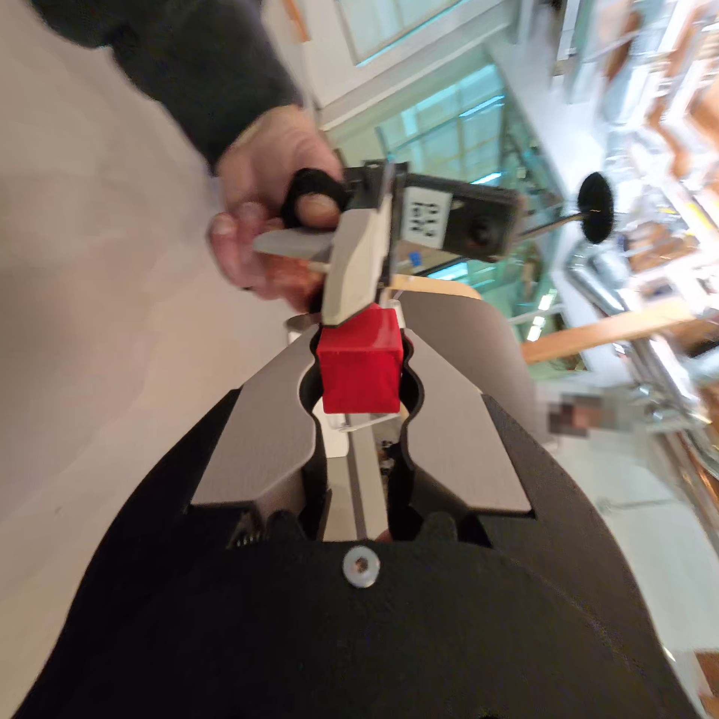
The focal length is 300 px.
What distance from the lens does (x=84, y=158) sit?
25.8 centimetres

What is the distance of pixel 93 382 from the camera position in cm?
21.6

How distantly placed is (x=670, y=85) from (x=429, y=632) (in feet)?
13.217

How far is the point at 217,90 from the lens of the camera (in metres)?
0.189

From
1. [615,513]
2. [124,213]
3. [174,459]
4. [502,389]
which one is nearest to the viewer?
[174,459]

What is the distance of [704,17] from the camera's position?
2.146m

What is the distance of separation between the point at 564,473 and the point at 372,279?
90mm

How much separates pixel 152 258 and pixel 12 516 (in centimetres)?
22.5

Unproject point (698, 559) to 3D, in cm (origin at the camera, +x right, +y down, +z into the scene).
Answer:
(367.6, 216.8, 327.3)

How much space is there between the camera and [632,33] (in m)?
2.703

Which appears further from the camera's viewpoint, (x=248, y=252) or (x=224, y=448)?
(x=248, y=252)

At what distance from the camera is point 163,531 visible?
58mm

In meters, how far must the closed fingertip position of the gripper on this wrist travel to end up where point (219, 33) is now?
0.192

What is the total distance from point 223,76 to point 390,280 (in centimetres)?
16.1

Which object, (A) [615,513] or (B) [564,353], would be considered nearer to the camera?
(B) [564,353]

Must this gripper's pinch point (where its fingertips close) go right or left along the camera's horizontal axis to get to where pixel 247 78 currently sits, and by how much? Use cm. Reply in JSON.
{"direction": "left", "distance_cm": 7.1}

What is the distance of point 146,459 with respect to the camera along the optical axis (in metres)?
0.235

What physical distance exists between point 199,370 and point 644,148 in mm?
3926

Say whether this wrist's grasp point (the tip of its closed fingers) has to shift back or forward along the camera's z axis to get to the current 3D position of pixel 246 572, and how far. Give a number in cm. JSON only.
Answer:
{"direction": "back", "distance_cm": 10.4}

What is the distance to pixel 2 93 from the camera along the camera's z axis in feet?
0.704

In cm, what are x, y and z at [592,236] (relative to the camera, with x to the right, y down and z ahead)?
(140.5, -74.5, 182.1)

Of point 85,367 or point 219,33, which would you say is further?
point 85,367

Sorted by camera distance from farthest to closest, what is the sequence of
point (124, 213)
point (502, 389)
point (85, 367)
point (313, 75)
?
point (313, 75) > point (502, 389) > point (124, 213) > point (85, 367)

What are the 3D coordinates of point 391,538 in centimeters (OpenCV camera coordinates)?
(4.8, 27.4, 46.1)

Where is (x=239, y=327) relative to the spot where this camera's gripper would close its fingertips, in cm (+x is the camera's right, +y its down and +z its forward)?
(-15.4, -2.6, 23.4)

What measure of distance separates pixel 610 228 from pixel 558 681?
2238 mm

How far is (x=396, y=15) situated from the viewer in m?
3.899
